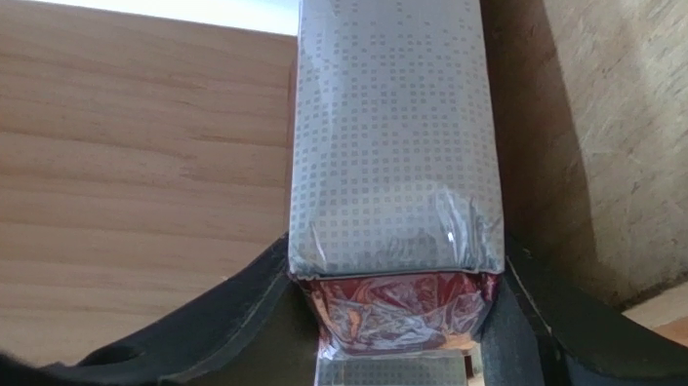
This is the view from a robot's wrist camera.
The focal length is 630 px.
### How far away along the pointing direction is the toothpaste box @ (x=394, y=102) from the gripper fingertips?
0.5 centimetres or so.

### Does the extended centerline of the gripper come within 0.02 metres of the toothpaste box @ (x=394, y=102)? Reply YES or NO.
NO.

